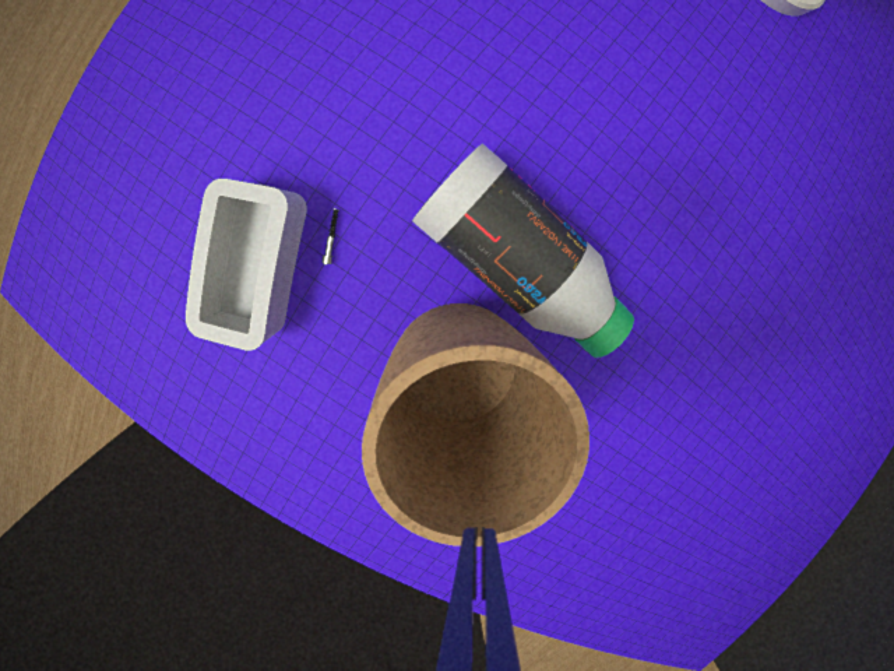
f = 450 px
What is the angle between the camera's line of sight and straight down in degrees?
14
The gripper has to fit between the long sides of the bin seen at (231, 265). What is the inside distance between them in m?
0.028
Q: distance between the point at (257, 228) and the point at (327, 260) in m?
0.042
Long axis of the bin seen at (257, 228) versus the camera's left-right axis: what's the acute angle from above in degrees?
76
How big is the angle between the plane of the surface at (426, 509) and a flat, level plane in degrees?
90
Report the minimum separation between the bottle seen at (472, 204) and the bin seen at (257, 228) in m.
0.057
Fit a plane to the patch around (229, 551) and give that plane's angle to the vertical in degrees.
0
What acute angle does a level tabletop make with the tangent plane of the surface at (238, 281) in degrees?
0
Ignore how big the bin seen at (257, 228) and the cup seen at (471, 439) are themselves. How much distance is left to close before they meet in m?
0.060
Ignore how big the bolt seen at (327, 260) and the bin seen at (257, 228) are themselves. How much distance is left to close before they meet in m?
0.014
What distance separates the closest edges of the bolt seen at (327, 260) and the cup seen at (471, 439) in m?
0.051
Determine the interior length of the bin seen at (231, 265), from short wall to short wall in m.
0.061
